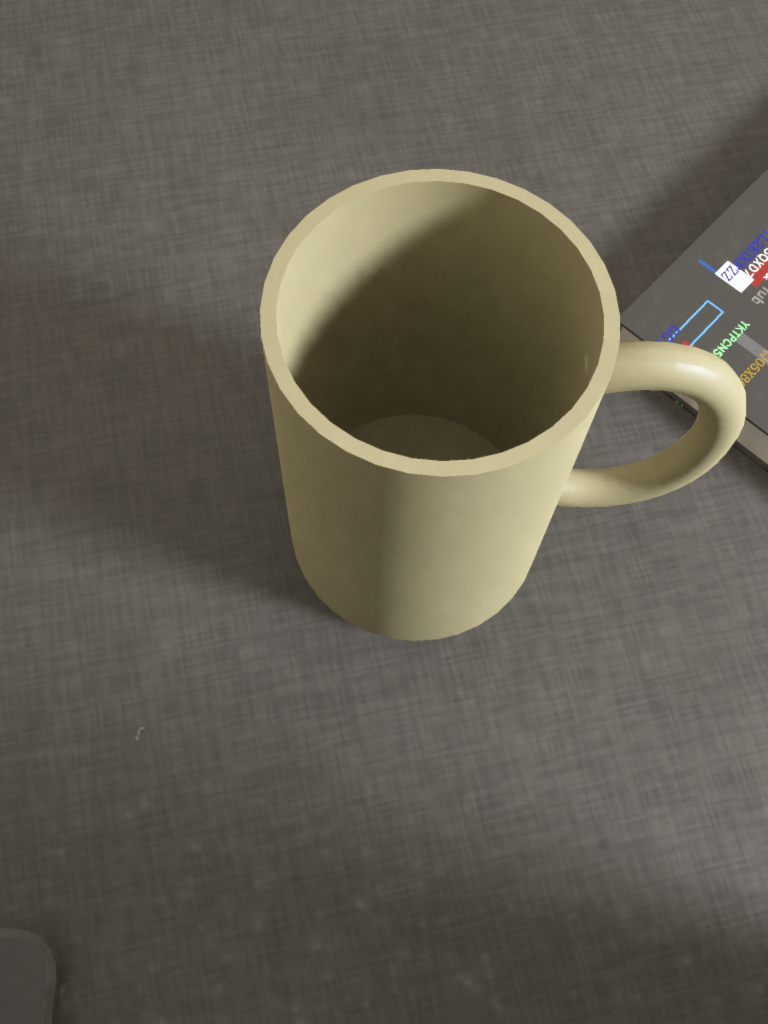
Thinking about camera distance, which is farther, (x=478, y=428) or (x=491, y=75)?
(x=491, y=75)

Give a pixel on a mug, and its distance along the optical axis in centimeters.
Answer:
[452,372], 28.4 centimeters

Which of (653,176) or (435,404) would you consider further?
(653,176)

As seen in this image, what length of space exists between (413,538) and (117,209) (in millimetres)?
177

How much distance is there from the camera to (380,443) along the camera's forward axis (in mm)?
305

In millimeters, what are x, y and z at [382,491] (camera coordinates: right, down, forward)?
(0, -4, 203)

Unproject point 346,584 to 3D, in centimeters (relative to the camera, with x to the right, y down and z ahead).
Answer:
(-0.9, 1.7, 26.2)

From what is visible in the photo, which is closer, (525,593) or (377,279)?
(377,279)

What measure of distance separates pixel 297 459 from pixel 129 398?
111mm

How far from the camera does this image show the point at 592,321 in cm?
21.5

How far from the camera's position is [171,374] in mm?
316

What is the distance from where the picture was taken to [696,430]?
0.25 m

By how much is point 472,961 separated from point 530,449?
0.13 m

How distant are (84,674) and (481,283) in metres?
0.14

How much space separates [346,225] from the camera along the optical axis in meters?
0.22

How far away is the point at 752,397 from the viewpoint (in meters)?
0.30

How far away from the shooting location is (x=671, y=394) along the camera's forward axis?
316 millimetres

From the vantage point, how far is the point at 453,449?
0.998 ft
